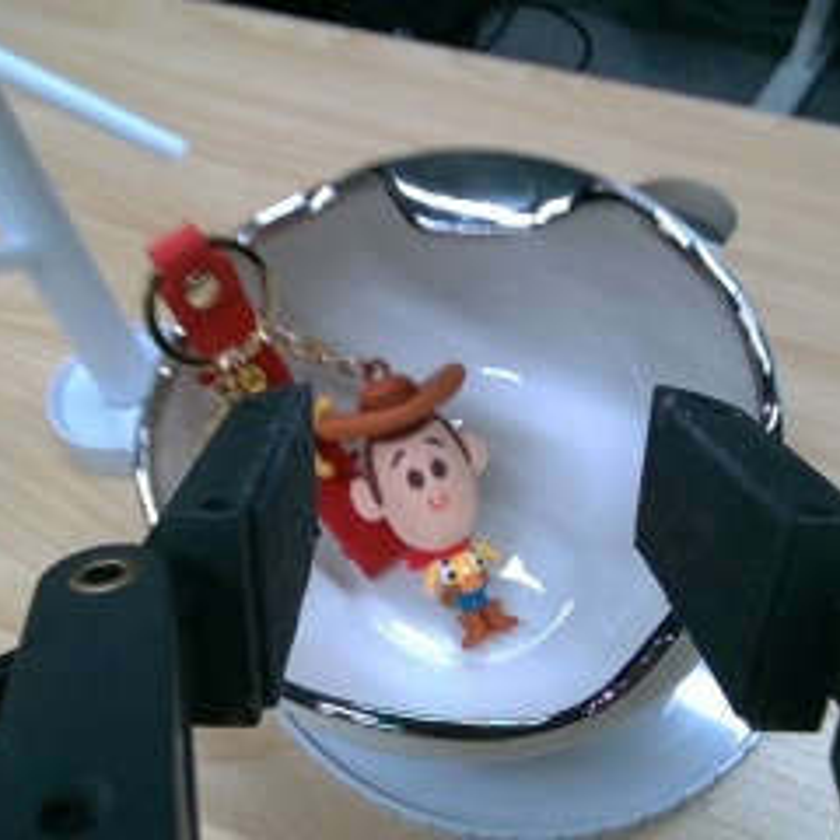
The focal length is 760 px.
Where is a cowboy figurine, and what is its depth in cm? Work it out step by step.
Position in the image: (418, 491)
Opposite edges: (386, 380), (446, 603)
Size in pixels = √((446 − 386)² + (603 − 380)²) = 231 px
Actual size ≈ 5.8 cm
Depth = focal length × actual size ÷ size in pixels = 760 × 5.8 ÷ 231 = 19.1 cm
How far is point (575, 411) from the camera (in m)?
0.208
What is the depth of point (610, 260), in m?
0.171
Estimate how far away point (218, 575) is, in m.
0.074
